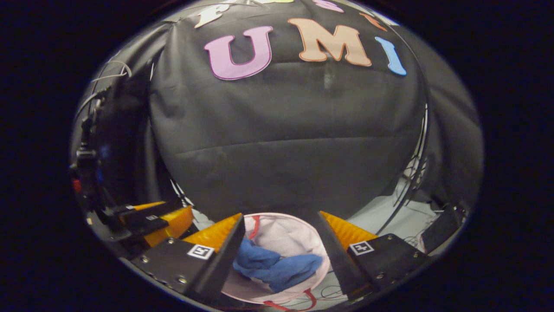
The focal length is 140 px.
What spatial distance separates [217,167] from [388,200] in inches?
46.61

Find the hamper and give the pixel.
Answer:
[294, 234]

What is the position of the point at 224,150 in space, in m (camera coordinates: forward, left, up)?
(0.517, 0.208, 0.042)

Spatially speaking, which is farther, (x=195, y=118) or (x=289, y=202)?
(x=289, y=202)

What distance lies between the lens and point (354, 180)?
58.1 cm

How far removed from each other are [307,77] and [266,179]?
48.3 cm

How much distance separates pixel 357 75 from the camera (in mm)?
398

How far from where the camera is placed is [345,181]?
0.582 metres

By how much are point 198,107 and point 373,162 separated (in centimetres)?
82.5

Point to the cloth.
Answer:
[272, 265]

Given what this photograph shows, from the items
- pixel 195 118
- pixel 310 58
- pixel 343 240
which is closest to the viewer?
pixel 343 240

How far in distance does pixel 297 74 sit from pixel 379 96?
378mm

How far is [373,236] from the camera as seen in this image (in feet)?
0.242

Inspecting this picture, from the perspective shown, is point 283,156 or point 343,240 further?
point 283,156

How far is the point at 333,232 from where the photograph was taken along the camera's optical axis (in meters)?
0.094

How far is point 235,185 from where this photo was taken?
1.896 feet

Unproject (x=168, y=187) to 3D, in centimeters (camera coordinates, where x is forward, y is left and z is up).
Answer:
(53.4, 56.0, -16.2)

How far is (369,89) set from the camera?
41.8 centimetres

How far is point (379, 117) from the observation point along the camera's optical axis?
46.6 cm
